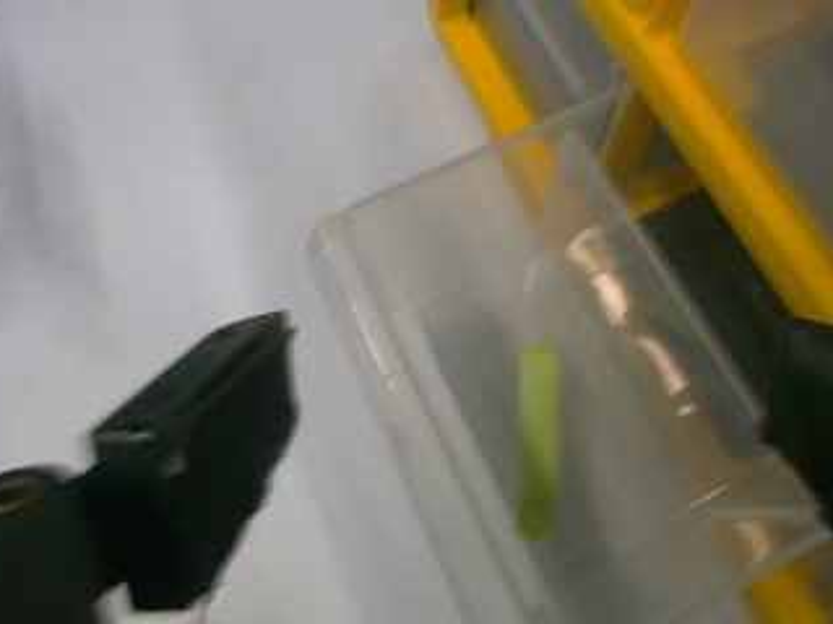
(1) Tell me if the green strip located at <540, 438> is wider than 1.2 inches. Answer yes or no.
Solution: No.
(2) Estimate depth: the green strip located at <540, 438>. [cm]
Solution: 19.6
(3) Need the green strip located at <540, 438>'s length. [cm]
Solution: 6.6
